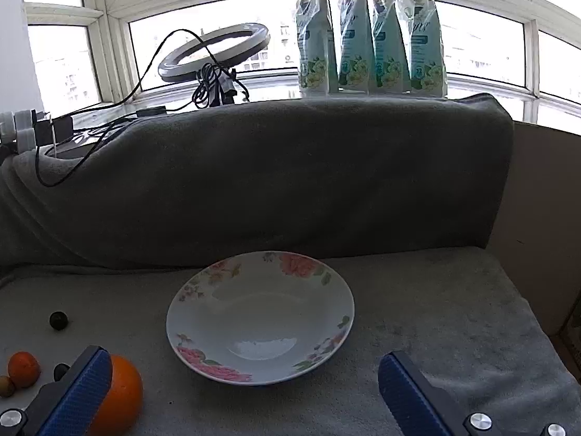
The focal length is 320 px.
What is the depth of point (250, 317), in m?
0.330
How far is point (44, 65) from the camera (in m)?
0.656
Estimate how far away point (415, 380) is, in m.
0.082
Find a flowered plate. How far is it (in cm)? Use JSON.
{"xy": [262, 317], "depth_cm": 32.8}
